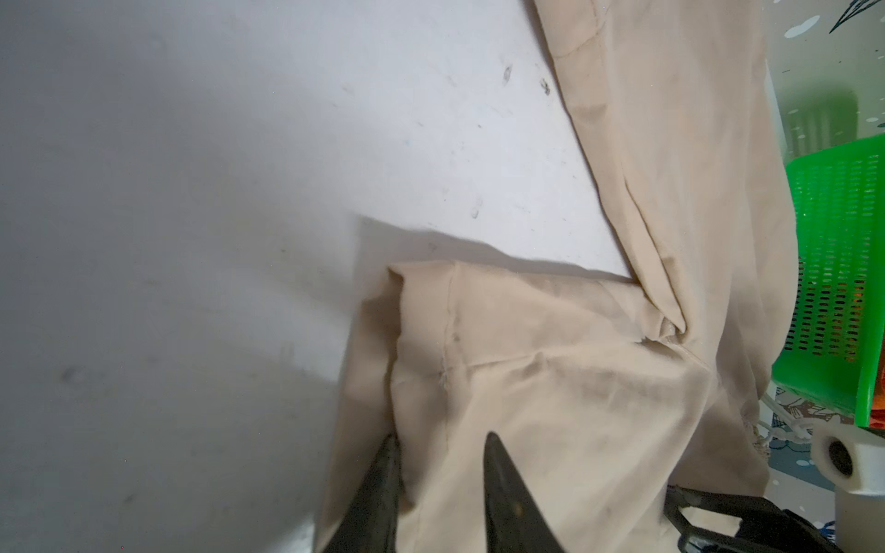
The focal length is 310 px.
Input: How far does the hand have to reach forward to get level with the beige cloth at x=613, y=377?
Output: 5.5 centimetres
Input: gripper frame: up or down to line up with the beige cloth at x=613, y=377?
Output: down
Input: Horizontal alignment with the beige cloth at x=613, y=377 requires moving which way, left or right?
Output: right
